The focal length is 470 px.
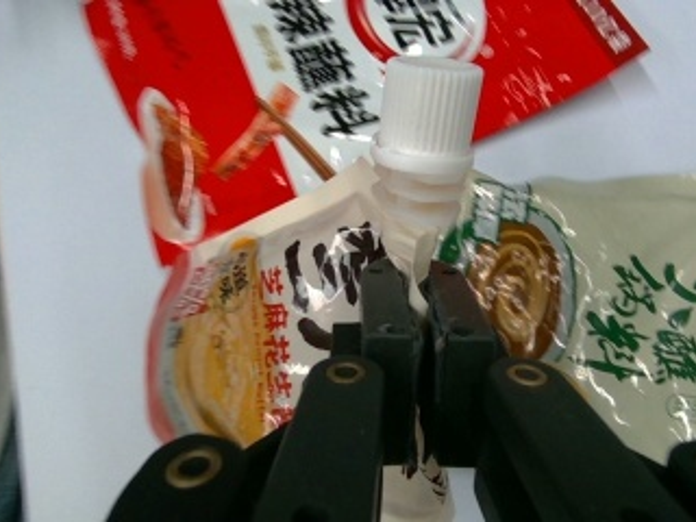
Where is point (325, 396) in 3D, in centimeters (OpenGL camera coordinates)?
(-0.3, -1.9, -6.5)

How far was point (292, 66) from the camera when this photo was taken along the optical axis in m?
0.22

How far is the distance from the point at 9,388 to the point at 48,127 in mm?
173

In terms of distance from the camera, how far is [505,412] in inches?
2.49

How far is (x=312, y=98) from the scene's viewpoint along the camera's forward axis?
8.41 inches

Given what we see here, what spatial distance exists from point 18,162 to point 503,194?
22.9 cm

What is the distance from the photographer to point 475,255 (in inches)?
7.17

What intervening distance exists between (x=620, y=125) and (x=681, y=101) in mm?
30

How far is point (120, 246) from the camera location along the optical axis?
21.5 cm

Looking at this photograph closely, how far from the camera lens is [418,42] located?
222 millimetres

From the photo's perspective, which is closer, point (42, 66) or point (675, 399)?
point (675, 399)

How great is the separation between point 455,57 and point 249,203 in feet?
0.38

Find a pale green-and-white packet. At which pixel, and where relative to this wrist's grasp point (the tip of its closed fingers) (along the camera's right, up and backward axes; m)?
(660, 309), offset (0.105, -0.012, -0.061)

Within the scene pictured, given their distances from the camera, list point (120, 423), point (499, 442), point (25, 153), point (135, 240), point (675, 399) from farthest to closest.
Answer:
point (25, 153)
point (135, 240)
point (120, 423)
point (675, 399)
point (499, 442)

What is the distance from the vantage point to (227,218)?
202 millimetres

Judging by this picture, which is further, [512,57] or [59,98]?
[59,98]

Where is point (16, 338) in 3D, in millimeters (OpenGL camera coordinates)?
(-145, -34, -210)

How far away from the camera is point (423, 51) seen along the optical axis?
0.724 feet
